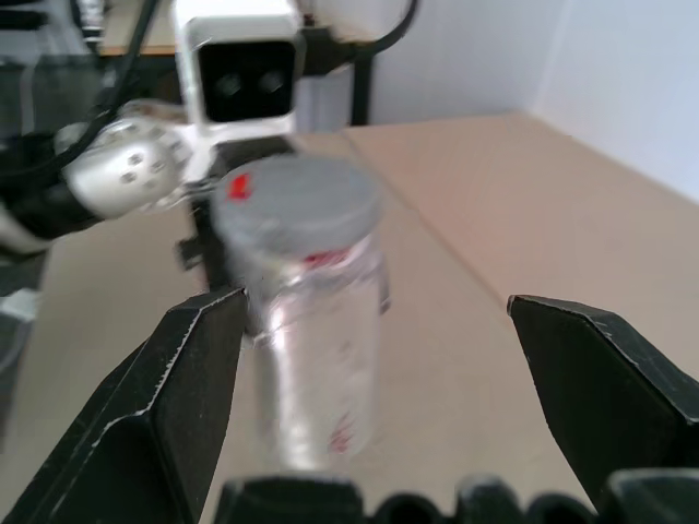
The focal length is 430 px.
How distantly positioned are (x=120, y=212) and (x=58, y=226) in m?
0.039

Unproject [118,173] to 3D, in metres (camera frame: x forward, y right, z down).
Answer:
(0.239, -0.126, -0.050)

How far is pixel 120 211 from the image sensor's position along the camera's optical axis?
0.258 metres

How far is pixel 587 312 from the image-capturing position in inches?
3.07

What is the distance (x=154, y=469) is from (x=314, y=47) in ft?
0.575

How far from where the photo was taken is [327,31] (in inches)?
7.41

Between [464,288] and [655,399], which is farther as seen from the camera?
[464,288]

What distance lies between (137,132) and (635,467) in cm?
25.6

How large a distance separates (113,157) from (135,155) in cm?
1.2

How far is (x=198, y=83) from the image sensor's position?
0.165 metres

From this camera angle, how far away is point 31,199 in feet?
0.794

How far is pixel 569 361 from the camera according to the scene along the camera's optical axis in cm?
8.0

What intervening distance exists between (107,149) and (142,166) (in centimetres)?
2.0

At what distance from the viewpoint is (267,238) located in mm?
114

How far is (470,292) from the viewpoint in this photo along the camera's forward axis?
1.345 ft

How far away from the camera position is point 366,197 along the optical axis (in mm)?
127

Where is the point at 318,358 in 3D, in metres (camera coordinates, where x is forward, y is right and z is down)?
(0.137, -0.008, 0.031)

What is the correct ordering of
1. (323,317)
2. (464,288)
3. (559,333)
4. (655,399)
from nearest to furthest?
1. (655,399)
2. (559,333)
3. (323,317)
4. (464,288)

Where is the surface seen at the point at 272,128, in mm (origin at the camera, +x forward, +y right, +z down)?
(193, -32, -60)

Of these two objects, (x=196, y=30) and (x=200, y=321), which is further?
(x=196, y=30)

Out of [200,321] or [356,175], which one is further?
[356,175]

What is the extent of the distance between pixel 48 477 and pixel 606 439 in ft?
0.267

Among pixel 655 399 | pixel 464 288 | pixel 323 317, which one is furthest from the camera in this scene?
pixel 464 288
